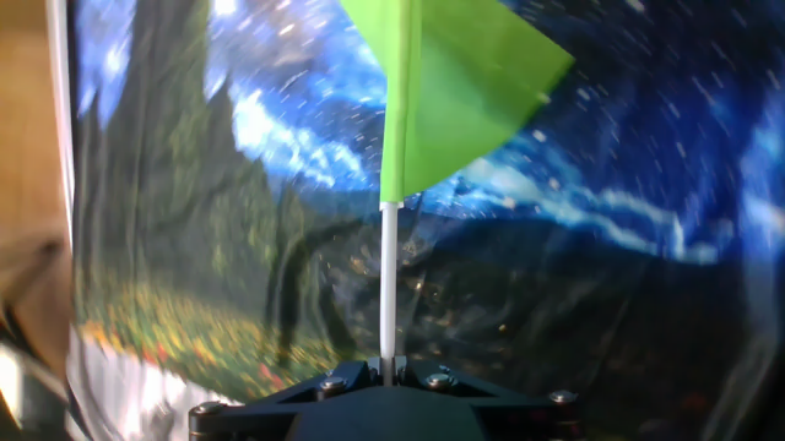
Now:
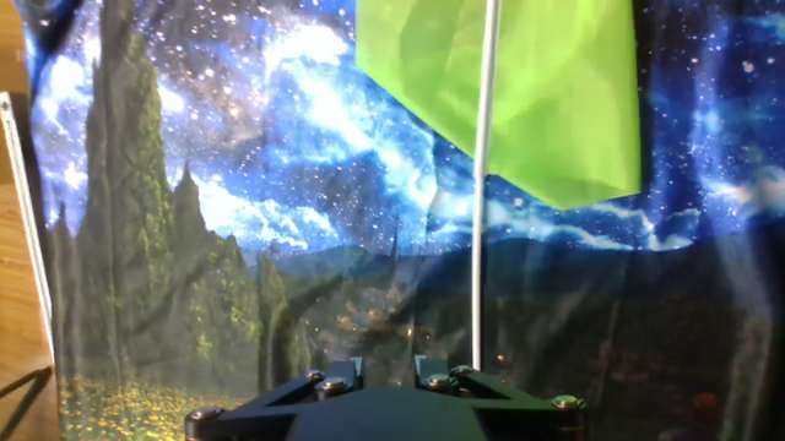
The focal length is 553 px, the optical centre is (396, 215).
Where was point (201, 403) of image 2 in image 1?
[208, 311]
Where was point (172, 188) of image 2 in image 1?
[208, 97]
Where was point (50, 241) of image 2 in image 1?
[82, 126]
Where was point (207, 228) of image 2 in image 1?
[237, 146]
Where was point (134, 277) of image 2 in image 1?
[159, 179]
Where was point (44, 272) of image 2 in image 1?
[71, 154]
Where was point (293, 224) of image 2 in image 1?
[323, 159]
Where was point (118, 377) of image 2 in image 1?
[131, 274]
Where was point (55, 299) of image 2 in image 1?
[79, 183]
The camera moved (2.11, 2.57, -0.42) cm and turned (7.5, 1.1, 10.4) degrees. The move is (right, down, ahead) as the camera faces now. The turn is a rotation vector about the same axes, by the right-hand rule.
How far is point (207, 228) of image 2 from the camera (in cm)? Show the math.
Match in image 1: (237, 146)
Lens distortion: small
Corrected for the turn = (237, 146) rotated by (-7.5, -1.1, -10.4) degrees = (223, 249)
Shift in y = 249 − 228 = 21 px
Pixels from centre = 249 − 215 = 34 px
Depth = (focal length × move down − pixels from centre × move ahead) ÷ shift = (553 × 2.57 − 34 × (-0.42)) ÷ 21 = (1421.21 − (-14.28)) ÷ 21 = 1435.49 ÷ 21 = 68.4 cm
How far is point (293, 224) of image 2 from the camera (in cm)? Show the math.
Match in image 1: (323, 159)
Lens distortion: small
Corrected for the turn = (323, 159) rotated by (-7.5, -1.1, -10.4) degrees = (310, 246)
Shift in y = 246 − 224 = 22 px
Pixels from centre = 246 − 215 = 31 px
Depth = (focal length × move down − pixels from centre × move ahead) ÷ shift = (553 × 2.57 − 31 × (-0.42)) ÷ 22 = (1421.21 − (-13.02)) ÷ 22 = 1434.23 ÷ 22 = 65.2 cm
